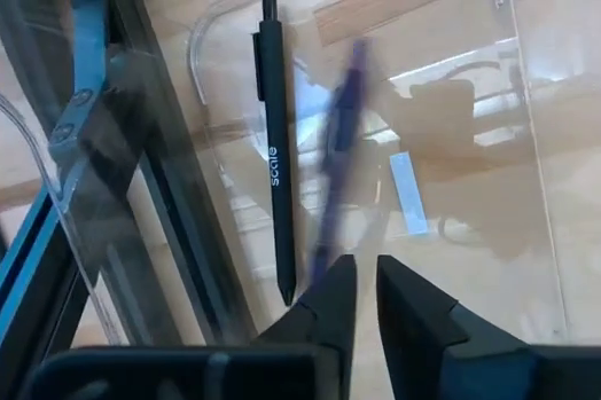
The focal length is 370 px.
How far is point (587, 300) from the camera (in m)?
0.17
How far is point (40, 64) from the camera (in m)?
0.18
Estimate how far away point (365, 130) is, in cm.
17.2
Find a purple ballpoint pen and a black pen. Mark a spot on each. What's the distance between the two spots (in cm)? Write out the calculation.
Purple ballpoint pen: at (343, 119), depth ≈ 17.3 cm
Black pen: at (270, 36), depth ≈ 16.8 cm
Gap across the image ≈ 5.0 cm
Depth gap = 17.3 - 16.8 = 0.5 cm
Total distance = √(gap across the image² + depth gap²) = √(5.0² + 0.5²) = 5.0 cm
